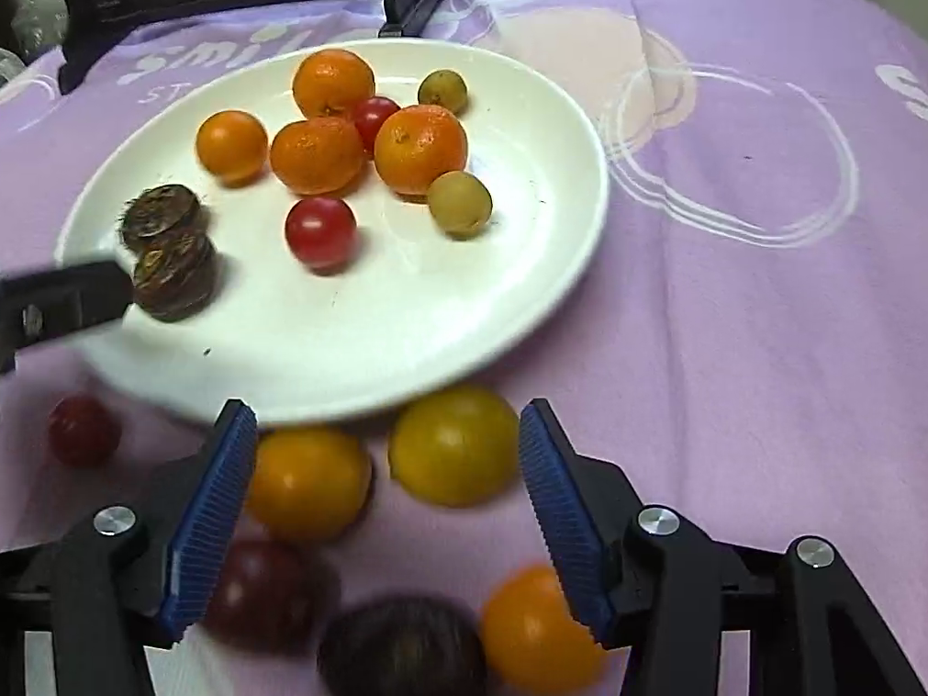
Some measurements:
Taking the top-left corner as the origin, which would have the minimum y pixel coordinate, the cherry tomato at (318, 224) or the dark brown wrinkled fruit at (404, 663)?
the cherry tomato
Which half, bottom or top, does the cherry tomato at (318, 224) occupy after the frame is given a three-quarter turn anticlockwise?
top
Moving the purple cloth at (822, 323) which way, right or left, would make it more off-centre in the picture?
right
